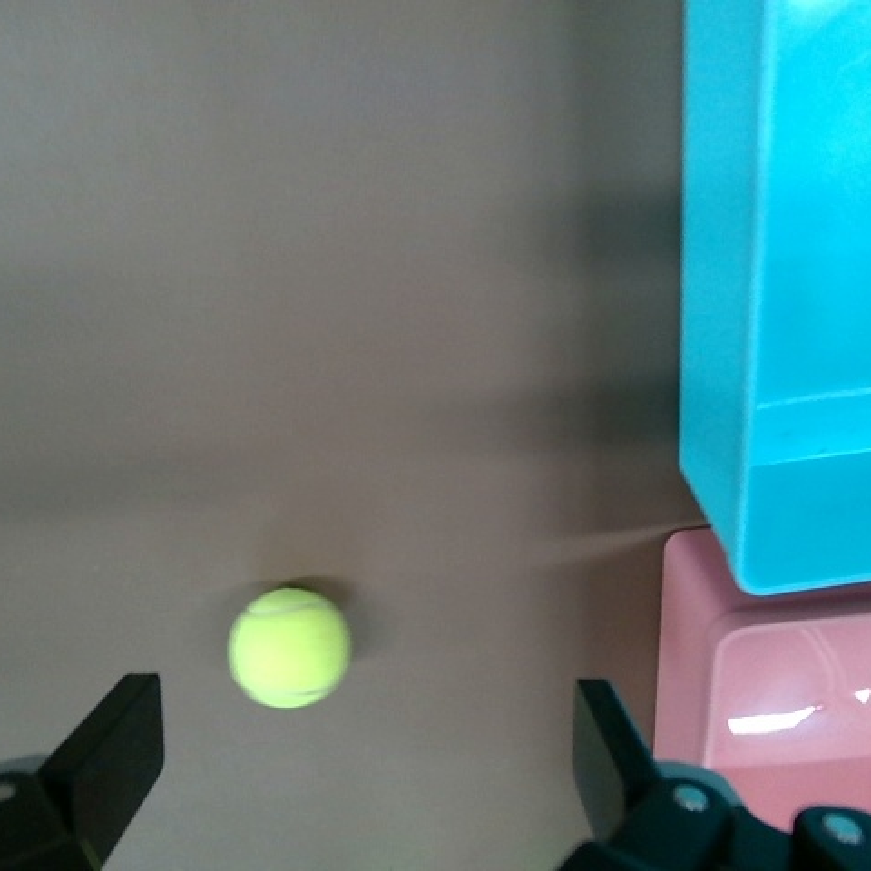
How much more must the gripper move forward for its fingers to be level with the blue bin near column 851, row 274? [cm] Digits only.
21.2
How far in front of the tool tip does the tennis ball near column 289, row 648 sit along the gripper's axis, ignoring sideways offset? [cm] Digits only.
22.7
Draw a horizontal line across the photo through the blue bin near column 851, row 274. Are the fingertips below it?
Yep.
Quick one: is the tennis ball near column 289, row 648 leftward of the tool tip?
Yep.
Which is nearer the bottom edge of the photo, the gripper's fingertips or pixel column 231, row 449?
The gripper's fingertips.
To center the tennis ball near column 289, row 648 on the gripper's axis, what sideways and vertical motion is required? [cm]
left: 6.1, down: 8.7
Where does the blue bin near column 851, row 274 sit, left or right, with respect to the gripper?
right
